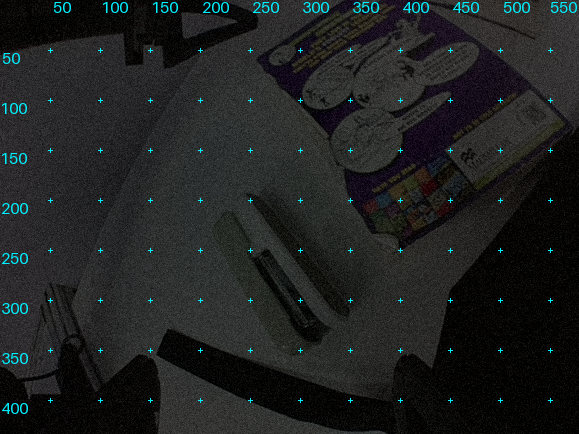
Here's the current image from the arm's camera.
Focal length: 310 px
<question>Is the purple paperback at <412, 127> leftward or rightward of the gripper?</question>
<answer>To bring the tool in line with the purple paperback at <412, 127>, nudge it right.</answer>
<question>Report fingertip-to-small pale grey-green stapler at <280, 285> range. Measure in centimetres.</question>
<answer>Distance from the claw tips to the small pale grey-green stapler at <280, 285> is estimated at 7.7cm.</answer>
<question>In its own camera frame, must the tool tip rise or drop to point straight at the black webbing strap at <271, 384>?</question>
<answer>To aim directly at the black webbing strap at <271, 384>, the end effector must shift, in its own camera frame, down.</answer>
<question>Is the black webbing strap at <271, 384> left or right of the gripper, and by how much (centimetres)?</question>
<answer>The horizontal offset in the image from the tool tip to the black webbing strap at <271, 384> is 0.9cm left.</answer>
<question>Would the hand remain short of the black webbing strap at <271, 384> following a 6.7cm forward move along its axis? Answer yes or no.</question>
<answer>no</answer>
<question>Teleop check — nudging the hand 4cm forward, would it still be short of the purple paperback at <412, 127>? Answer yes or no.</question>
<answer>yes</answer>
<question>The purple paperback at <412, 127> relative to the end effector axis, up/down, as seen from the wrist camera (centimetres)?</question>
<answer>Relative to where the jaws point in the wrist view, the purple paperback at <412, 127> is 6.2cm up.</answer>
